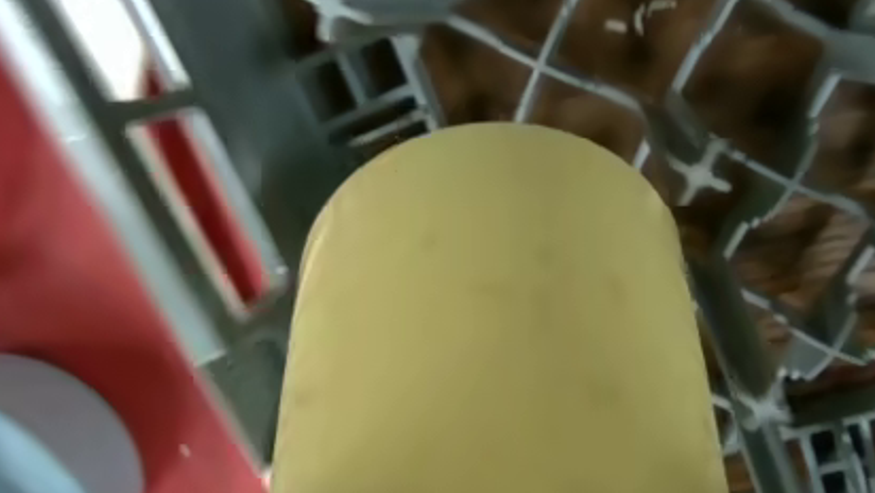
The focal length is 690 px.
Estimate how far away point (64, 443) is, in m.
0.251
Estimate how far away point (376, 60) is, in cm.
20.4
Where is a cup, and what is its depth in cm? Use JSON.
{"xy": [489, 402], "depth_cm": 7.8}
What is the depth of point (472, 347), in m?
0.081
